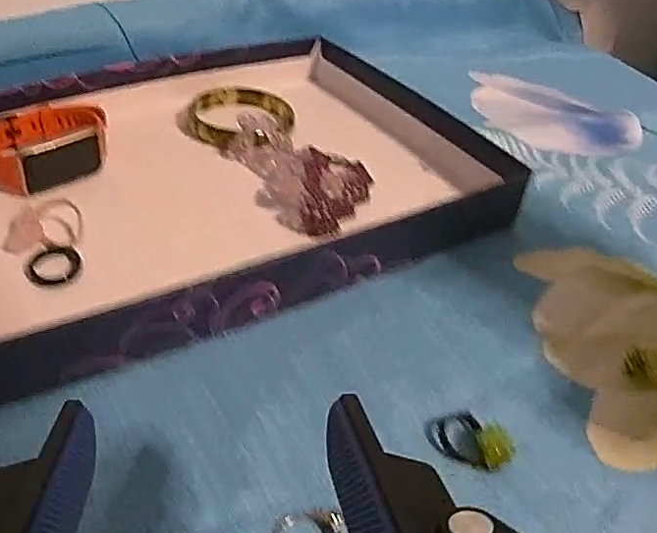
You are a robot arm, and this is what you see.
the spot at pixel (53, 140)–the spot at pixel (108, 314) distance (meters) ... 0.125
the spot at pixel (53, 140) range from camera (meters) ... 0.258
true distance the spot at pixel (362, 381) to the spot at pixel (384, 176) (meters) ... 0.139
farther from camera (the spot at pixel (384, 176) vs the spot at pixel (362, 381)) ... spot at pixel (384, 176)
